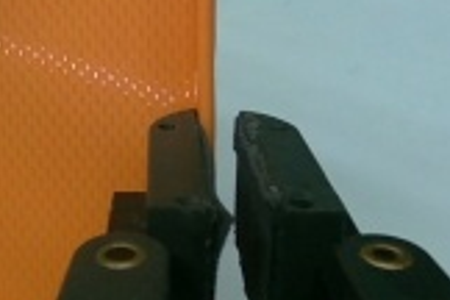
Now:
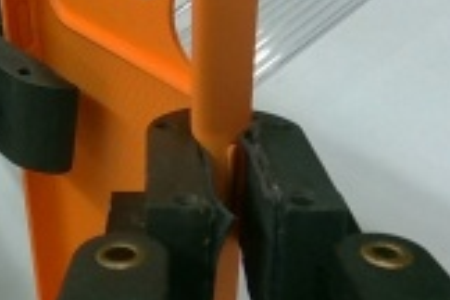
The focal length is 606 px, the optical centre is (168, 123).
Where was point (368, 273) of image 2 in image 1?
on the gripper
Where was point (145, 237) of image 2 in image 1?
on the gripper
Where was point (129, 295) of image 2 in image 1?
on the gripper
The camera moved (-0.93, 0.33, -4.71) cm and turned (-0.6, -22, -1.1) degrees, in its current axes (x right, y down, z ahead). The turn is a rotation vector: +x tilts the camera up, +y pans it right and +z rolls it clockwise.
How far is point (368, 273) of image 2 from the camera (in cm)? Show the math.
Same point in image 1: it moves with the camera, so can't triangulate
Estimated depth ≈ 6.5 cm
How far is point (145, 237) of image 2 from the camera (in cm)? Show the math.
Same point in image 1: it moves with the camera, so can't triangulate
Estimated depth ≈ 7.2 cm
